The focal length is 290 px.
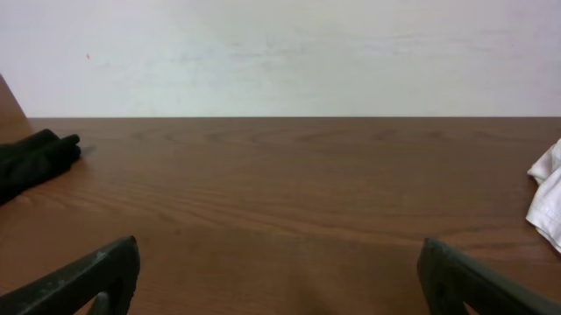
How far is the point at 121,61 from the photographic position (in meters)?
0.684

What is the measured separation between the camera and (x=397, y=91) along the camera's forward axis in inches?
21.50

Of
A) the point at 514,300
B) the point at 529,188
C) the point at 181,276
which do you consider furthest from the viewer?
the point at 529,188

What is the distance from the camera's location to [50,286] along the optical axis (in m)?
0.066

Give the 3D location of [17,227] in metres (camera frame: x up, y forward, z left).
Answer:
(-0.102, 0.404, 0.373)

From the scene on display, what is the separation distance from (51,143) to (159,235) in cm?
38.7

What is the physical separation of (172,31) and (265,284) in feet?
1.827

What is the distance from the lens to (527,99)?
1.620 ft

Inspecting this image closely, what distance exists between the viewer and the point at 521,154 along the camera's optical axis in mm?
412

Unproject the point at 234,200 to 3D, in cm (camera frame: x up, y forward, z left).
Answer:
(-6.3, 40.0, 6.1)

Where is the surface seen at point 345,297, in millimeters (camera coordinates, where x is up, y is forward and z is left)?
(-128, 257, -62)

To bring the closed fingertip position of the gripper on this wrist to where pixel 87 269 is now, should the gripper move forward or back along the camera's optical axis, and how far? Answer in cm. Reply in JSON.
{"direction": "back", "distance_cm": 2.1}

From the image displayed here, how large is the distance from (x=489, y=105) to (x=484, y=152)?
0.144m

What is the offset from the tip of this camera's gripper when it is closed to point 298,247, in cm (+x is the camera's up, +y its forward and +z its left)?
(-6.6, 22.0, -2.3)

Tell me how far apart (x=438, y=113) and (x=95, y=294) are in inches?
23.84

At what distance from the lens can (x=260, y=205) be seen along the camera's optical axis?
0.384 metres

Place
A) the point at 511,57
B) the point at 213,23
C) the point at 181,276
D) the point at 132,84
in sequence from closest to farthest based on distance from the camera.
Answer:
the point at 181,276 < the point at 511,57 < the point at 213,23 < the point at 132,84

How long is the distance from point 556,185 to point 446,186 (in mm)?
105

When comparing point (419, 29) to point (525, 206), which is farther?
point (419, 29)

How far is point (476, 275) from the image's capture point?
7.1cm

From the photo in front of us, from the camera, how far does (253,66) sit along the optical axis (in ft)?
1.964

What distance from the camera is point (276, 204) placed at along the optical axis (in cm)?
38.2

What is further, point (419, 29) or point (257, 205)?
point (419, 29)

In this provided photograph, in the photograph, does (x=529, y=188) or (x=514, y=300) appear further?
(x=529, y=188)

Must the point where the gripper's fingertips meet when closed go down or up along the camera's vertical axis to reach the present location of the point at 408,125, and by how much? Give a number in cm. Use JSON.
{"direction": "up", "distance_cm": 9.3}

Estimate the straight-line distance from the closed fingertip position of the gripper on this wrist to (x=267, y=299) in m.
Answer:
0.197

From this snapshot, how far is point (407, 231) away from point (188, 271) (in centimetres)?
24.2
